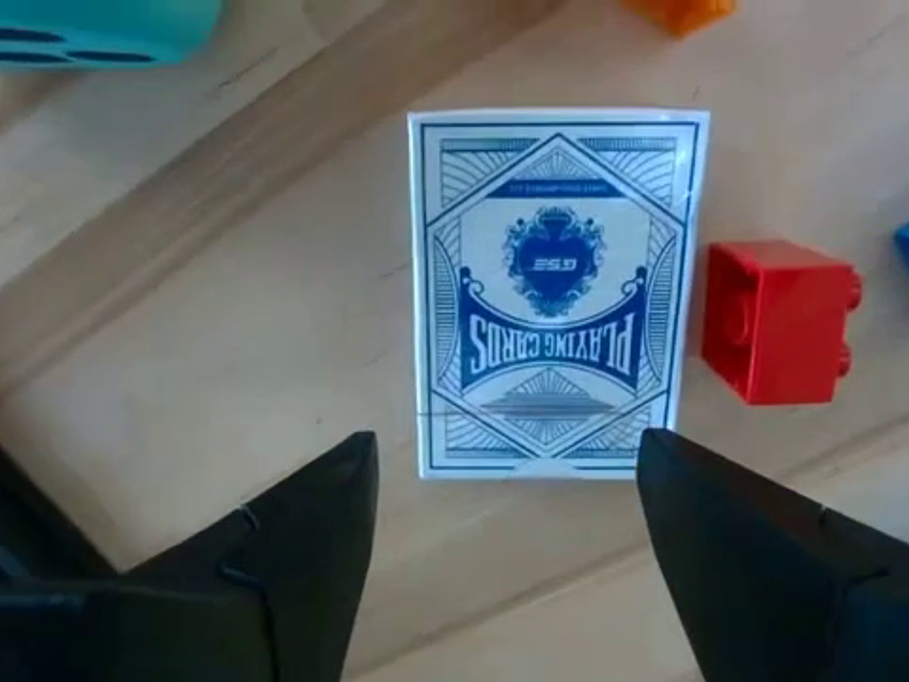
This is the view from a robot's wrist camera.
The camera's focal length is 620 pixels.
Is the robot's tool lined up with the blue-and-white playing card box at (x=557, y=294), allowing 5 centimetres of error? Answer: Yes
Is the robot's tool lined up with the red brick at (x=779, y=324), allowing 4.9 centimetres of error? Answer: No
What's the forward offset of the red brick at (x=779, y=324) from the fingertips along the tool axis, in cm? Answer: 3.0
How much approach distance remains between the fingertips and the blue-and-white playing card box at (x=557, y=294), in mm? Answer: 43
